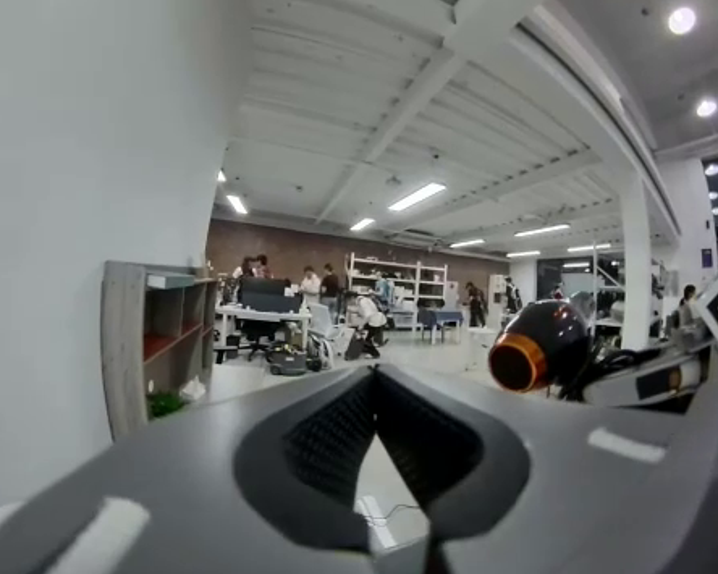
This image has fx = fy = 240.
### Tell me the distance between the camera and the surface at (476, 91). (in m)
1.42 metres.

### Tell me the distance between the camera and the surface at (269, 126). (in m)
2.15 metres.

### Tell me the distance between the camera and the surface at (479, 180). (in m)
2.98 metres.

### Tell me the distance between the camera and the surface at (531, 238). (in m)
4.14 metres.

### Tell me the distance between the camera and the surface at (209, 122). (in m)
0.97 metres.

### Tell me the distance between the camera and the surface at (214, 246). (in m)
4.27 metres.

